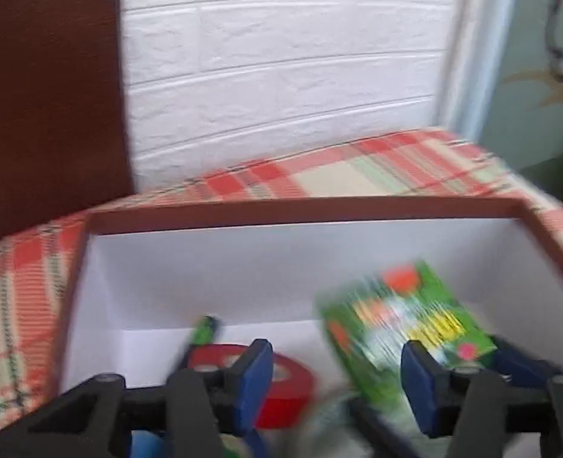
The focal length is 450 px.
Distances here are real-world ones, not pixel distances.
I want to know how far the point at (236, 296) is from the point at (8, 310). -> 0.185 metres
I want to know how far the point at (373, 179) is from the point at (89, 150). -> 0.287 metres
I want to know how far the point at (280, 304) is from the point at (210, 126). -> 0.250 metres
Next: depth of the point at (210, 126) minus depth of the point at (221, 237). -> 0.219 metres
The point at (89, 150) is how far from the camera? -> 0.385 metres
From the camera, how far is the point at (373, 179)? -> 0.464 metres
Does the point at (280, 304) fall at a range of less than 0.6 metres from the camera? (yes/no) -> Yes
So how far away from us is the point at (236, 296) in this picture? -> 0.289 metres
